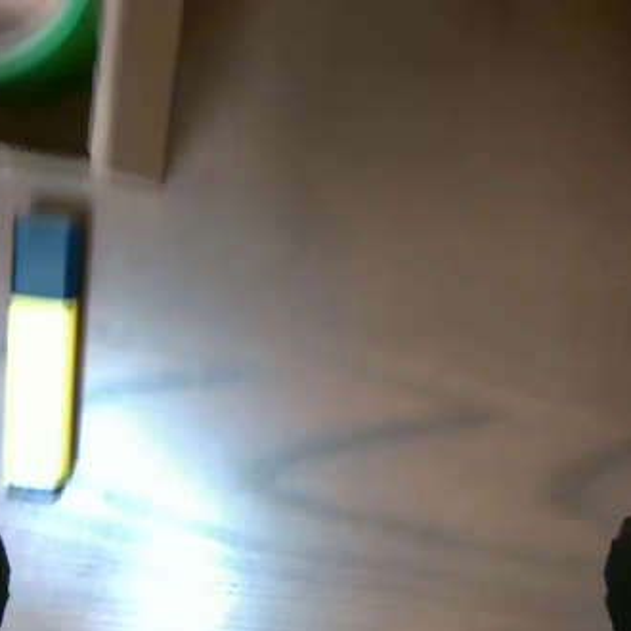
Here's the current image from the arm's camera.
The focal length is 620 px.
Check the wrist cam and decide if the hand goes up or down to aim at the green tape roll.
(A) up
(B) down
(A) up
Left or right of the claw is the green tape roll?
(A) left
(B) right
(A) left
i need the depth for the green tape roll
(A) 19.4 cm
(B) 10.4 cm
(A) 19.4 cm
